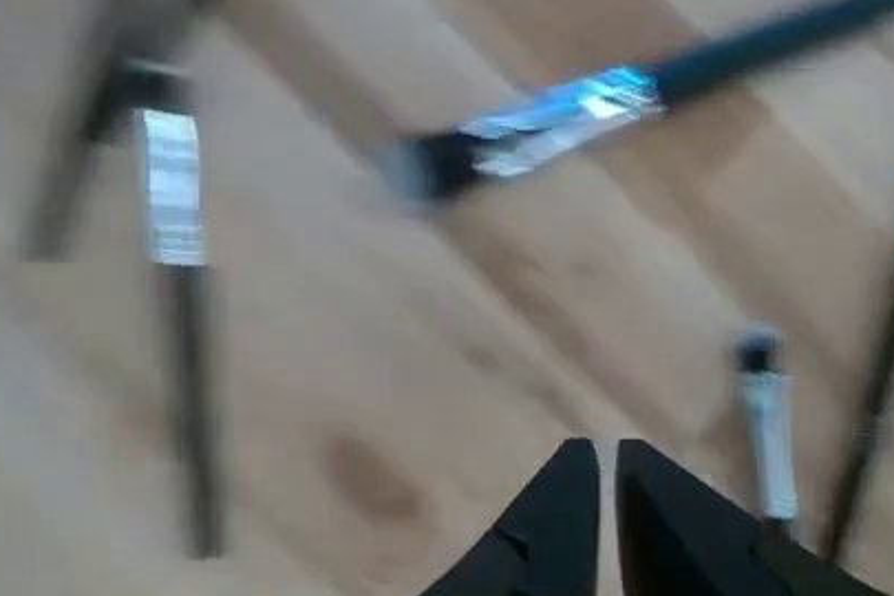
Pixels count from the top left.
my fingertips and the silver ferrule at x=601, y=102: how far apart (inches)?
Answer: about 4.5 in
my fingertips and the black handle at x=778, y=40: how far apart (inches)?
Answer: about 5.3 in
